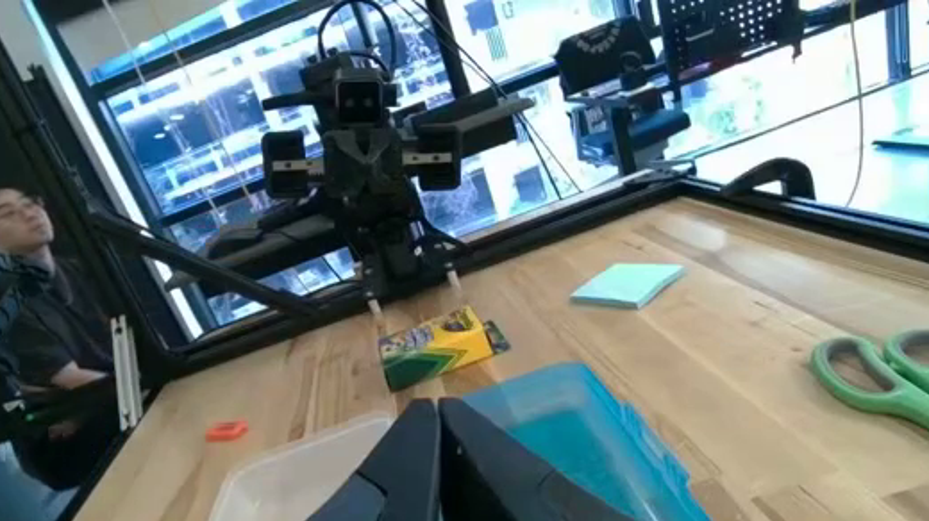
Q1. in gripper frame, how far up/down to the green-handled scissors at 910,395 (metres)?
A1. Down 0.089 metres.

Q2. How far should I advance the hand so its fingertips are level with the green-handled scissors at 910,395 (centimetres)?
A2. Approx. 17.9 centimetres.

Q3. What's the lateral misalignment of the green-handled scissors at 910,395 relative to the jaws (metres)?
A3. Right 0.268 metres.

